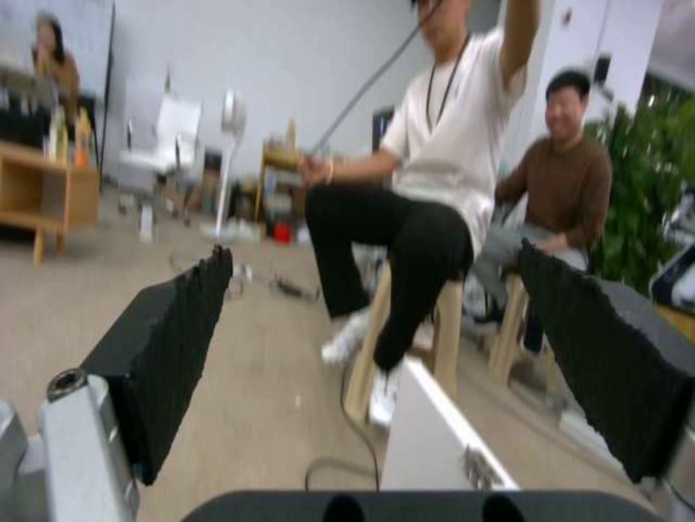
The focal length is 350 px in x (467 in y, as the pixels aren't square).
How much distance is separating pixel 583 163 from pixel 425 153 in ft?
4.083

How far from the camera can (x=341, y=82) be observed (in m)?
4.935

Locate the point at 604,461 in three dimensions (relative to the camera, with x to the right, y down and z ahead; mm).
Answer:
(1014, 610, 1402)

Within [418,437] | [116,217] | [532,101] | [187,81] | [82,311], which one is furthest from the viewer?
[187,81]

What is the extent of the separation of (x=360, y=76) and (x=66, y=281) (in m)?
4.137

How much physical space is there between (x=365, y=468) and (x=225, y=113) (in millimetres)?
2863

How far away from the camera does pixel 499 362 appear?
199.4 cm

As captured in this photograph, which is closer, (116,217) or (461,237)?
(461,237)

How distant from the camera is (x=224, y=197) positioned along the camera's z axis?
3.429 m

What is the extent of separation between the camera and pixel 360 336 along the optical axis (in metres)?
1.328

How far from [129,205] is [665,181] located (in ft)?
17.053

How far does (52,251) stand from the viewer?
1.926m

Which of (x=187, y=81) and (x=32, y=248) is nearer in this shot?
(x=32, y=248)

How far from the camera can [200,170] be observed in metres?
4.552

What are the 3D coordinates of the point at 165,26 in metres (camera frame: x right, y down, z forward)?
(-2.391, -2.244, 4.514)

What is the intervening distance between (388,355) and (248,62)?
4529 millimetres

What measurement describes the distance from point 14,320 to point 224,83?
3.959m

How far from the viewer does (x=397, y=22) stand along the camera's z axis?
5.001m

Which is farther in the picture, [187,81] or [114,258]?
[187,81]

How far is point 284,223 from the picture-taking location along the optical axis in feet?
13.642

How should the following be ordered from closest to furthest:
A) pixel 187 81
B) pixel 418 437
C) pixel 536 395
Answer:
1. pixel 418 437
2. pixel 536 395
3. pixel 187 81

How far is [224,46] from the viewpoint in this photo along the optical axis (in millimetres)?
4657

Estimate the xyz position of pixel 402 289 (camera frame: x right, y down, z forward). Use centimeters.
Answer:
(14.6, 6.4, 98.2)
